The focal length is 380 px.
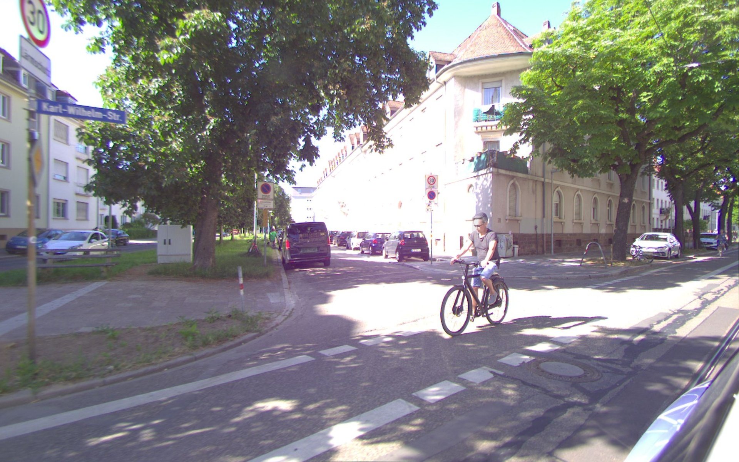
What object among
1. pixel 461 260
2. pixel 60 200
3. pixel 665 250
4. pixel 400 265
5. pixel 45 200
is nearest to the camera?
pixel 461 260

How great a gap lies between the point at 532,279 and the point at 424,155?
15907 mm

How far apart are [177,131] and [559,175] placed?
20648 mm

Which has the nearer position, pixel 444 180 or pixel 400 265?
pixel 400 265

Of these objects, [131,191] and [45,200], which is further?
[45,200]

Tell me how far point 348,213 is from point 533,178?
32708mm

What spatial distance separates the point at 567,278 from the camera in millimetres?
12253

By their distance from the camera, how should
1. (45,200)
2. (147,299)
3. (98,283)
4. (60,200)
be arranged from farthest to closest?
(60,200), (45,200), (98,283), (147,299)

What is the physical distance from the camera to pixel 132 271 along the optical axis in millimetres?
11256

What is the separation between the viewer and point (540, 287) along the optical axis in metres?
10.4

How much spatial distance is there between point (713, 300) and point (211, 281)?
39.0 feet

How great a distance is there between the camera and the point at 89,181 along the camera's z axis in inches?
422

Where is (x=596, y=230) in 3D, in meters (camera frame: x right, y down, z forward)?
(16.03, 0.26, 26.45)

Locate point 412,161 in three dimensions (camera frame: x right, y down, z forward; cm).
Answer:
(358, -475, 2887)

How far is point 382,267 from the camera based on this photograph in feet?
48.9

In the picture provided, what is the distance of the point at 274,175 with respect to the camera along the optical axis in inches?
523

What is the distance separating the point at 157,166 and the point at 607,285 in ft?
42.2

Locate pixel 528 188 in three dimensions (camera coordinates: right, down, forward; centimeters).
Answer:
(859, -189, 1998)

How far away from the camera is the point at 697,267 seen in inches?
616

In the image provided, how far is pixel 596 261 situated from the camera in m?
16.7

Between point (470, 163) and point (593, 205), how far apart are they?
1170 cm

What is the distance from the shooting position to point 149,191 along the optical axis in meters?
9.34

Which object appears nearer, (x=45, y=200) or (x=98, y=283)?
(x=98, y=283)
